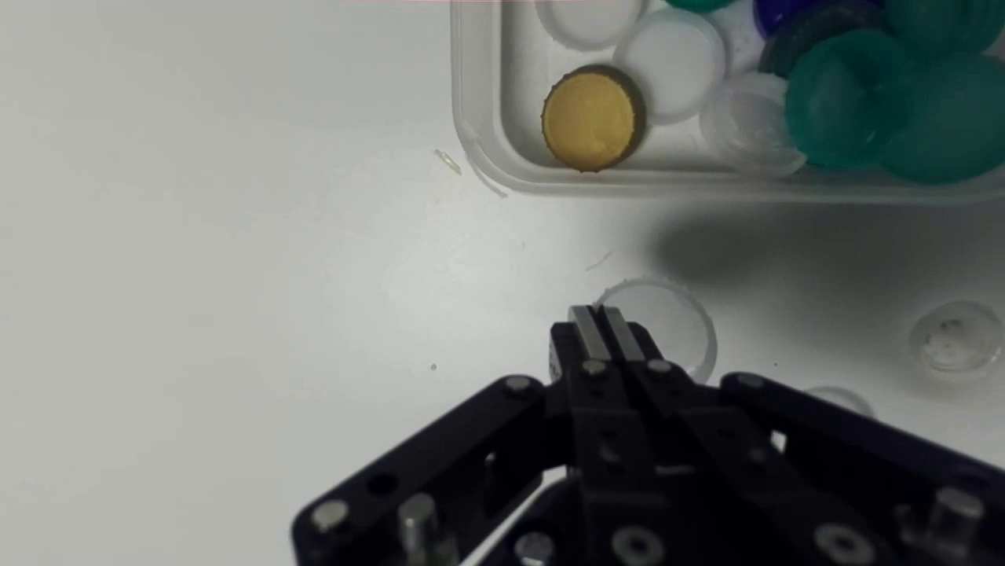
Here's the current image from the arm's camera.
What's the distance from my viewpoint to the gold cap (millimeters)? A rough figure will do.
Looking through the camera, the gold cap is about 202 mm away.
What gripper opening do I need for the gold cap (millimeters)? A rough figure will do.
In reality, the gold cap is 39 mm wide.
